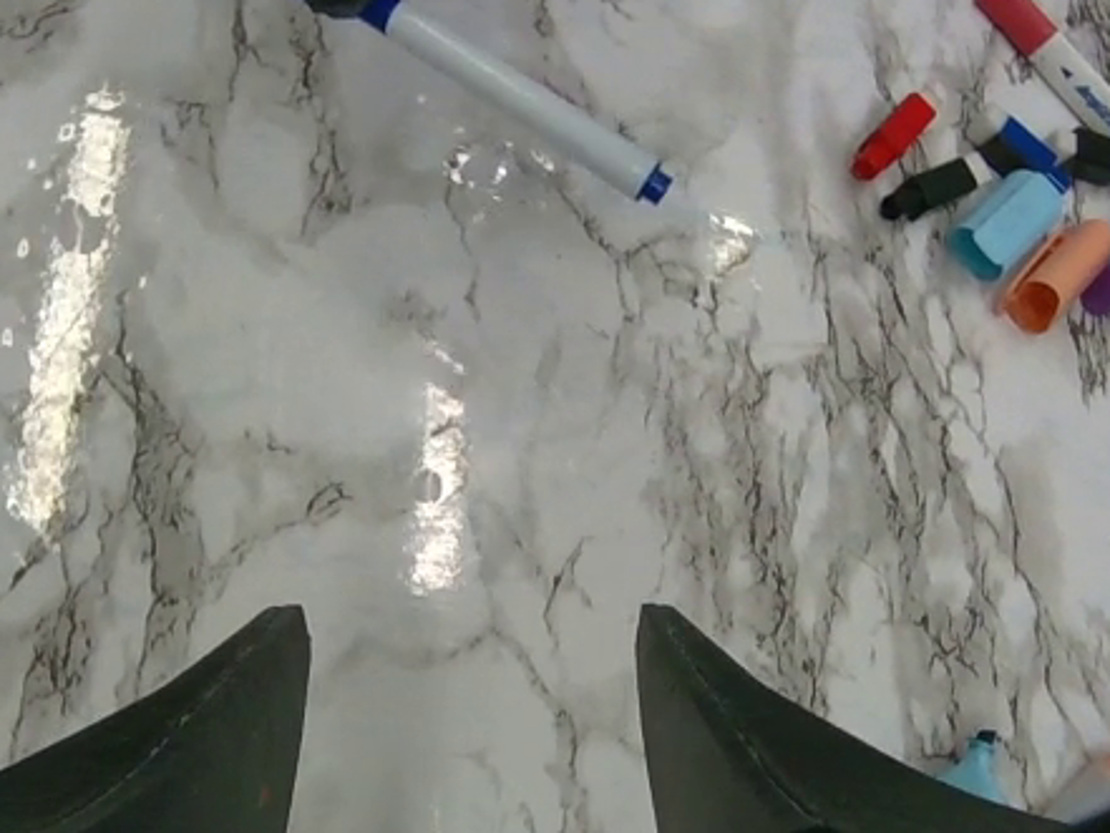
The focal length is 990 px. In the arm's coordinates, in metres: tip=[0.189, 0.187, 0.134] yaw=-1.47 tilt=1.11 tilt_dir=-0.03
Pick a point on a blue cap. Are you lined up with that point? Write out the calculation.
Blue cap: pixel (1003, 230)
Going straight down, the gripper lands at: (369, 671)
Gap right in the image ≈ 0.202 m
Gap up in the image ≈ 0.143 m
Image right, in the arm's axes = (cos(yaw), sin(yaw)) = (cos(-1.47), sin(-1.47)) = (0.101, -0.995)
Image up, in the arm's axes = (-sin(yaw), cos(yaw)) = (0.995, 0.101)
Move = gap right * image right + gap up * image up = 0.202 * (0.101, -0.995) + 0.143 * (0.995, 0.101) = (0.163, -0.187) m
Goal = tip + move = (0.189, 0.187) + (0.163, -0.187) = (0.352, 0.000) m
Distance to move = sqrt(0.163^2 + (-0.187)^2) = 0.248 m
Lined up (within 0.02 m)? 0.248 >= 0.02, so no
